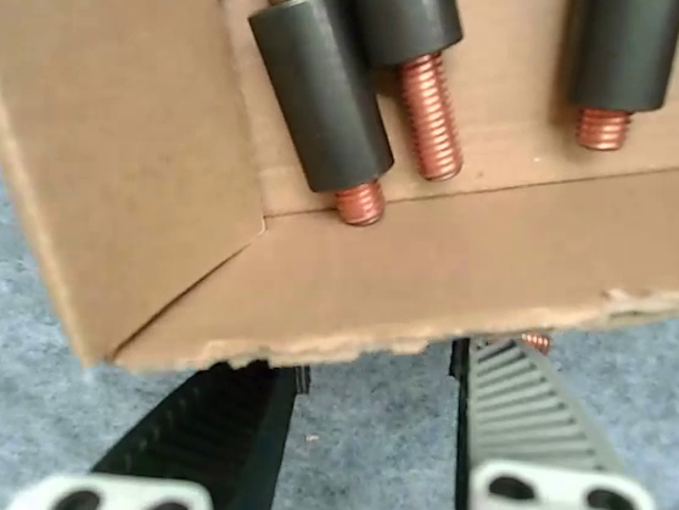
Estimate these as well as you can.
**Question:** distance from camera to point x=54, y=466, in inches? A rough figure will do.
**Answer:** The depth is 6 in.

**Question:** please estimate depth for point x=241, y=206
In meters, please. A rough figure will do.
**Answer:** Maybe 0.10 m.

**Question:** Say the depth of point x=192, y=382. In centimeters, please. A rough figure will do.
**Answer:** About 10 cm from the camera.

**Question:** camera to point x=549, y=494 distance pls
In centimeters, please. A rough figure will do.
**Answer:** I'd estimate 7 cm.

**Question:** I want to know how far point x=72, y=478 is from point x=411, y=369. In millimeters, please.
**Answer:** 75 mm

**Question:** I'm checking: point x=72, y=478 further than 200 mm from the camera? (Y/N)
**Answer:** N

